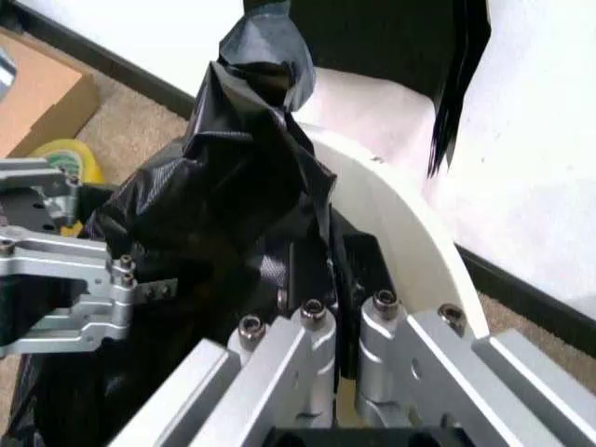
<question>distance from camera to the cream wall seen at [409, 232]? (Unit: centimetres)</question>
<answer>21.9 centimetres</answer>
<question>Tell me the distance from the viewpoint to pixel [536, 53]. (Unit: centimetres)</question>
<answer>26.8 centimetres</answer>
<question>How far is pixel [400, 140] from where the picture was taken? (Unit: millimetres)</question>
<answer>390 millimetres</answer>
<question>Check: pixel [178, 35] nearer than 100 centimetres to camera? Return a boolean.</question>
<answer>true</answer>
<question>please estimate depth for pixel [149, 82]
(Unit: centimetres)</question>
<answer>58.5 centimetres</answer>
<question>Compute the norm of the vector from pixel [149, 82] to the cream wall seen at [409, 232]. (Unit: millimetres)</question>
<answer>559 millimetres</answer>
